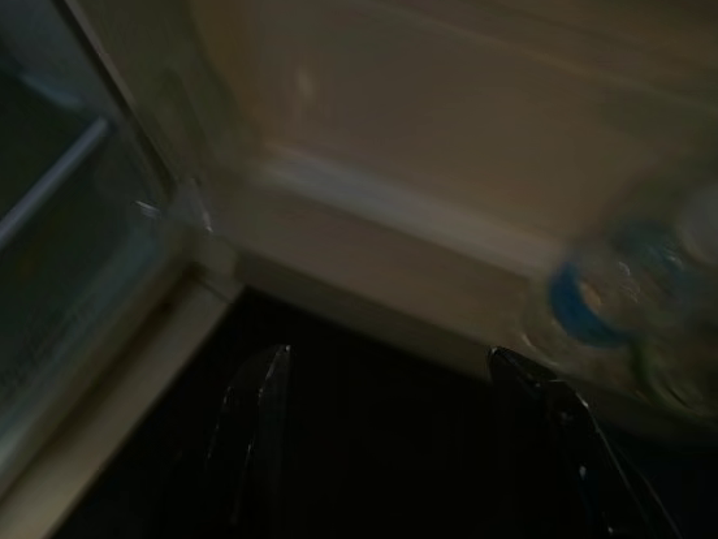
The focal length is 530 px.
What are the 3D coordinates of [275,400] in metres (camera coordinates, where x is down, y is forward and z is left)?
(0.023, 0.092, 0.015)

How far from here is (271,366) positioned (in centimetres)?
9.4

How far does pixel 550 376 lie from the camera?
0.092 meters

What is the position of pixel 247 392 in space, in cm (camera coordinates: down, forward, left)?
(2.0, 8.6, 1.8)

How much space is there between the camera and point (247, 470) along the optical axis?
7.2 cm

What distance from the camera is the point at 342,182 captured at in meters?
0.388

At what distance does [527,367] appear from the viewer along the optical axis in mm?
96

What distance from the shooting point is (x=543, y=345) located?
0.963 feet

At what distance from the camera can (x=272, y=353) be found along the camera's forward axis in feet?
0.321

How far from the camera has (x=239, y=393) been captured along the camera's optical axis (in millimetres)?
85

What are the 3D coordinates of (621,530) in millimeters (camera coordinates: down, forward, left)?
(32, 64, -32)

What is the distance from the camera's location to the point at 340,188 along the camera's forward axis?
1.273 ft
